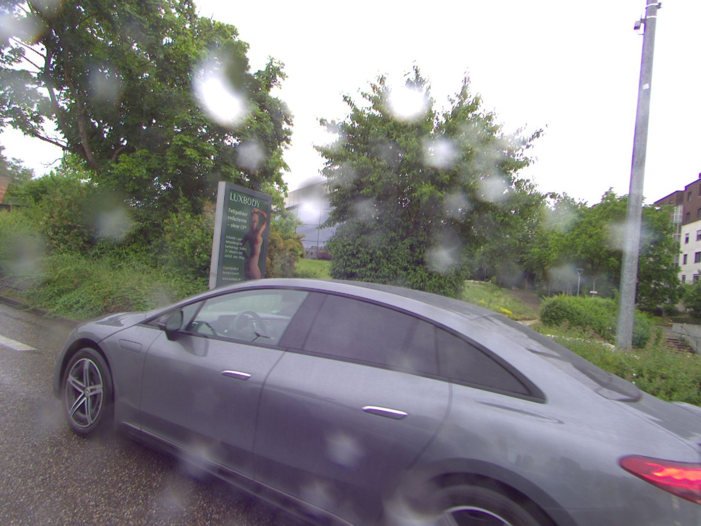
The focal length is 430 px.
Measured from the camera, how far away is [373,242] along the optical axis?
744 centimetres

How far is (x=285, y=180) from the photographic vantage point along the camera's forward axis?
2645cm

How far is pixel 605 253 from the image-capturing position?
37.5 m

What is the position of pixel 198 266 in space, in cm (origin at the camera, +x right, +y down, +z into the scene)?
(-341, 8, 951)

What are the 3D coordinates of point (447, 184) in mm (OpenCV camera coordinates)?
(1464, -1150, 6685)

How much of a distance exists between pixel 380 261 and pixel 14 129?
13.6 m

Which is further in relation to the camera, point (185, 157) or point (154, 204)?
point (154, 204)

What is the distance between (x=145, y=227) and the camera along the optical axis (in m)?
10.4

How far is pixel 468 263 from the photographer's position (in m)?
8.18

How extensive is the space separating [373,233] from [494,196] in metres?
2.24

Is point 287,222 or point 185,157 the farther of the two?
point 287,222

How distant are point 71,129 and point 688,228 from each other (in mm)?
71717

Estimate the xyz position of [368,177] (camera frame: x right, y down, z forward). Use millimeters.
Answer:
(285, -1323, 7039)

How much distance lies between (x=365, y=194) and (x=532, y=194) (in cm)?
276

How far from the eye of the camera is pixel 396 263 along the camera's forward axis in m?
7.23

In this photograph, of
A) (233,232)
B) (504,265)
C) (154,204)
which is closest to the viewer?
(233,232)

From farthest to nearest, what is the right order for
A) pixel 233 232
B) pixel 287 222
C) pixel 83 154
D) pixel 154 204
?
pixel 287 222, pixel 83 154, pixel 154 204, pixel 233 232

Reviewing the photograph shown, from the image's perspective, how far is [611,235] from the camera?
37269 millimetres

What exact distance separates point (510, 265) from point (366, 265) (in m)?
77.8

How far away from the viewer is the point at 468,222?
738 cm

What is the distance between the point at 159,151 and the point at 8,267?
16.6 ft

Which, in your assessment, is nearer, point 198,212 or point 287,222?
point 198,212

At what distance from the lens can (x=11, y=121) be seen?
1349 centimetres
